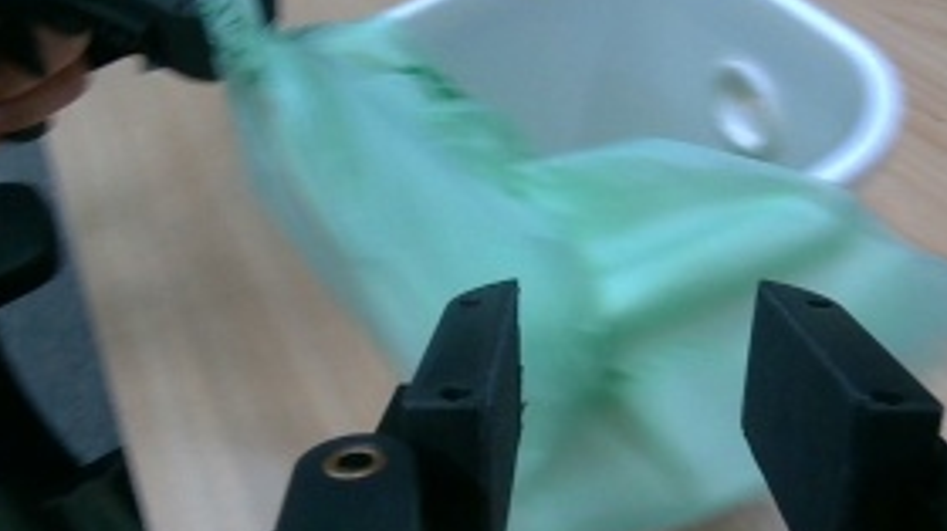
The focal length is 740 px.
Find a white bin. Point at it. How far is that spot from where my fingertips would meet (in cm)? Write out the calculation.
Where the fingertips would meet: pixel (621, 353), depth ≈ 11.2 cm
White bin: pixel (617, 35), depth ≈ 23.0 cm
Ahead = object depth − fingertip depth = 23.0 − 11.2 = 11.8 cm
Right of the fingertips ≈ 0.8 cm
Down from the fingertips ≈ -9.3 cm
Distance = √(ahead² + right² + down²) = √(11.8² + 0.8² + (-9.3)²) = 15.0 cm
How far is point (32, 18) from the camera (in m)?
0.206
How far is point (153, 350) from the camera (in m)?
0.356
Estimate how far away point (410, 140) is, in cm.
17.5
